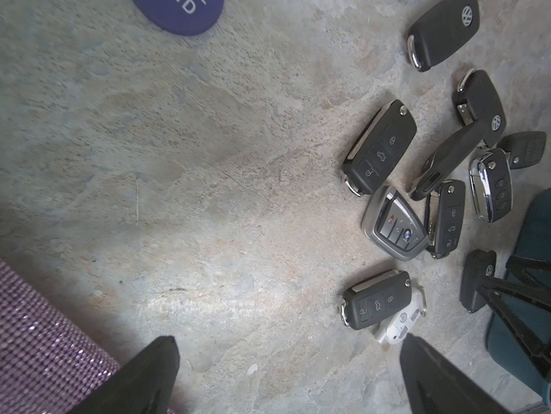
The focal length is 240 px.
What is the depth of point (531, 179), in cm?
28.7
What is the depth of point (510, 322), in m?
0.220
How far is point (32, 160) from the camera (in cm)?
10.9
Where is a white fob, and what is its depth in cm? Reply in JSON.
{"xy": [394, 327], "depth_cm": 21.7}
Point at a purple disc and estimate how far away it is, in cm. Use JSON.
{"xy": [182, 4], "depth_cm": 11.9}
